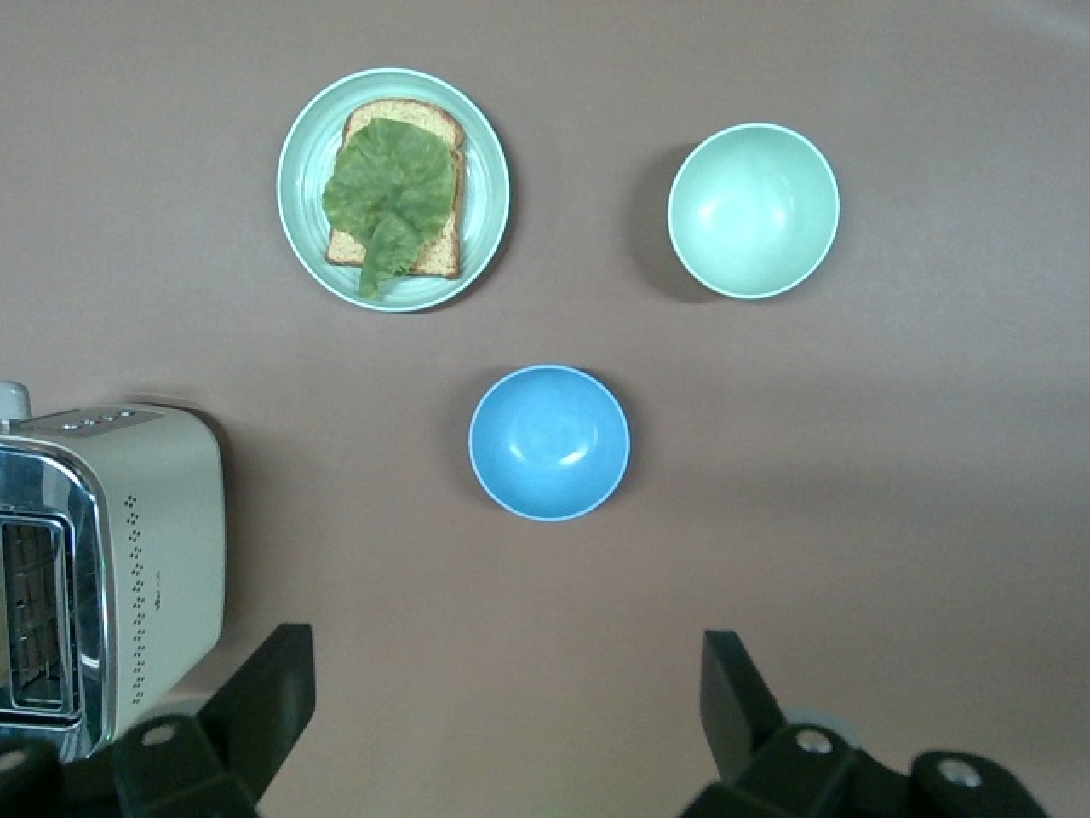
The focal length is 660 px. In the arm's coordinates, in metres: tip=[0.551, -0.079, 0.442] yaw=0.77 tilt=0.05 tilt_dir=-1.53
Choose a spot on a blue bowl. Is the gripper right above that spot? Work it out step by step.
Blue bowl: pixel (550, 443)
Going straight down, the gripper lands at: (556, 423)
Offset right in the image ~ -0.005 m
Offset up in the image ~ -0.019 m
Image right, in the arm's axes = (cos(yaw), sin(yaw)) = (cos(0.77), sin(0.77)) = (0.718, 0.696)
Image up, in the arm's axes = (-sin(yaw), cos(yaw)) = (-0.696, 0.718)
Move = offset right * image right + offset up * image up = -0.005 * (0.718, 0.696) + (-0.019) * (-0.696, 0.718) = (0.010, -0.017) m
Goal = tip + move = (0.551, -0.079) + (0.010, -0.017) = (0.561, -0.096) m
Length of the move = sqrt(0.010**2 + (-0.017)**2) = 0.01972 m
Lined up (within 0.02 m)? 0.01972 < 0.02, so yes
